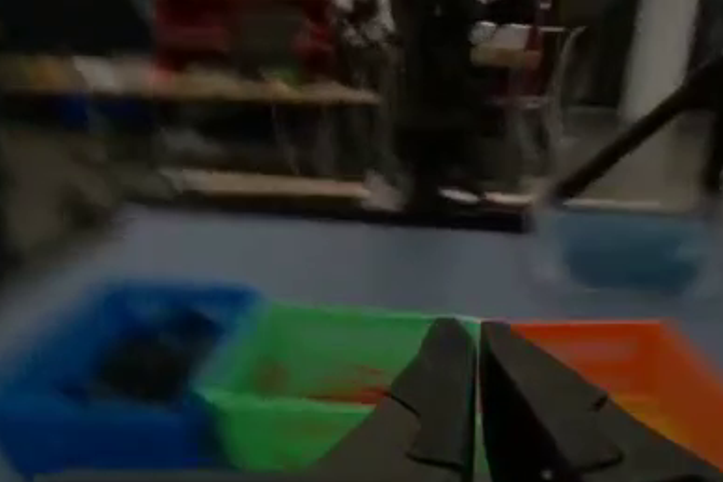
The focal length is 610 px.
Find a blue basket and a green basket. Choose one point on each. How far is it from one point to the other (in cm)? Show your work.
Blue basket: pixel (58, 430), depth ≈ 29.3 cm
Green basket: pixel (299, 382), depth ≈ 40.3 cm
Gap in the image plane ≈ 9.5 cm
Depth gap = 40.3 - 29.3 = 11.0 cm
Distance = √(gap in the image plane² + depth gap²) = √(9.5² + 11.0²) = 14.5 cm
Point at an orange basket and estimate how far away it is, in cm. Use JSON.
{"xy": [634, 356], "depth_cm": 40.4}
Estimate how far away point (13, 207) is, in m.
3.230
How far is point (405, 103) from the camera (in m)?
0.713
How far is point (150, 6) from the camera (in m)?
3.455
